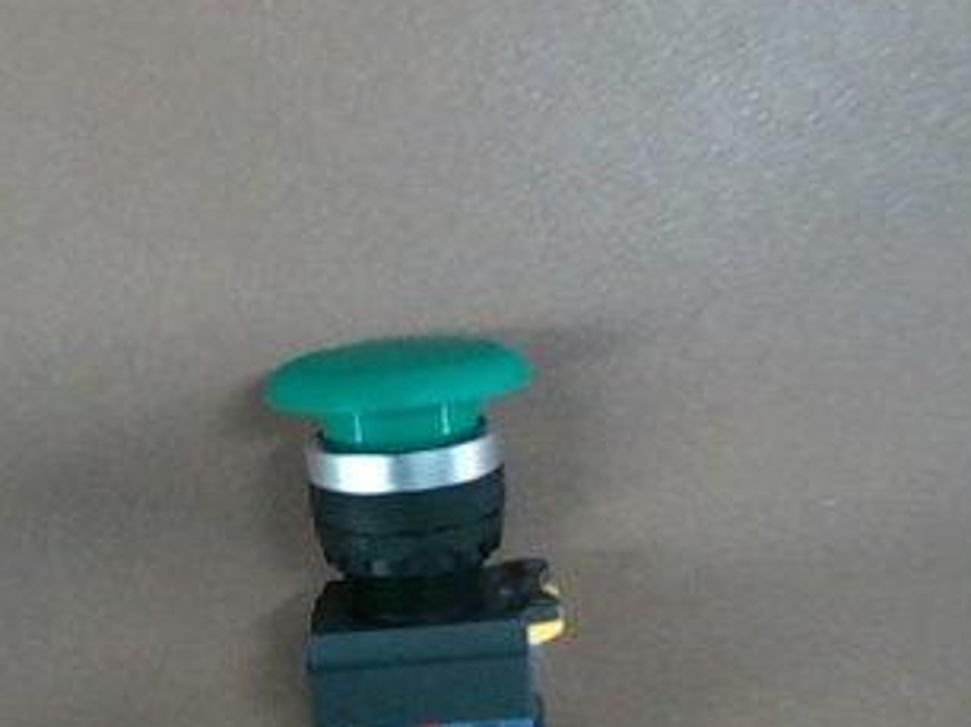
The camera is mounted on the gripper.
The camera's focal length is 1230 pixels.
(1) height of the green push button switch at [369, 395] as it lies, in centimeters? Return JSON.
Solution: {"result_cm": 2.9}
